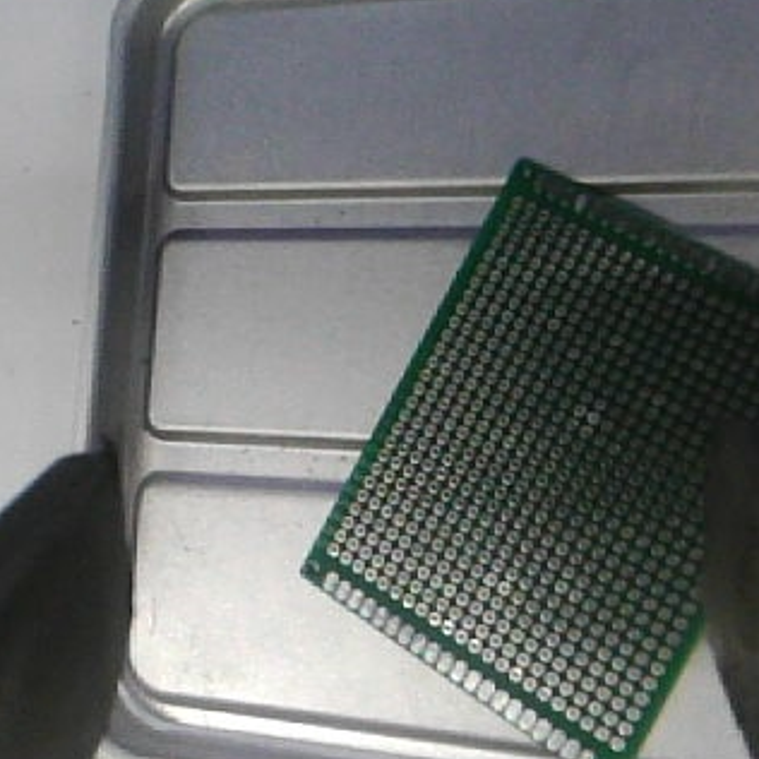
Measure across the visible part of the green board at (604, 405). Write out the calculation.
Actual size ≈ 8.1 cm
Edges: (457, 683), (691, 242)
Size in pixels = sqrt((691 - 457)^2 + (683 - 242)^2) = 499 px
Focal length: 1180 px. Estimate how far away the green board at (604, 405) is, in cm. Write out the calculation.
Distance = focal length * actual size / size in pixels = 1180 * 8.1 / 499 = 19.2 cm
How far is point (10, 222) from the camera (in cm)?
24.0
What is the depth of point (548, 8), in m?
0.208
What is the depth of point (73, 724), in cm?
9.8
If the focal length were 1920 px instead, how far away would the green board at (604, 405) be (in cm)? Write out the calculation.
Distance = focal length * actual size / size in pixels = 1920 * 8.1 / 499 = 31.2 cm
